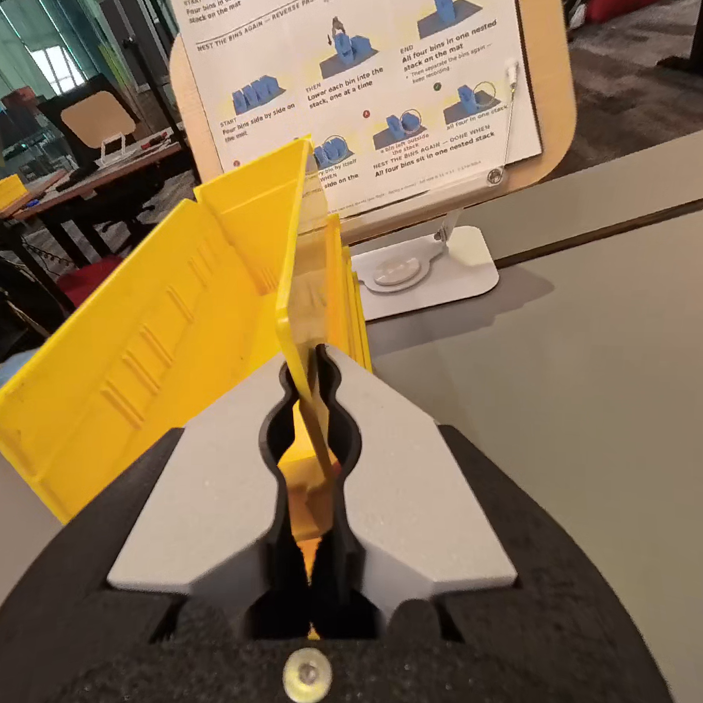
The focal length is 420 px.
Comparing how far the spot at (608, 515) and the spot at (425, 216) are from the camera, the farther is the spot at (425, 216).
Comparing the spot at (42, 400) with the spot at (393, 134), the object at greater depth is the spot at (393, 134).
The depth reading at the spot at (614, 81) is 2721 mm.
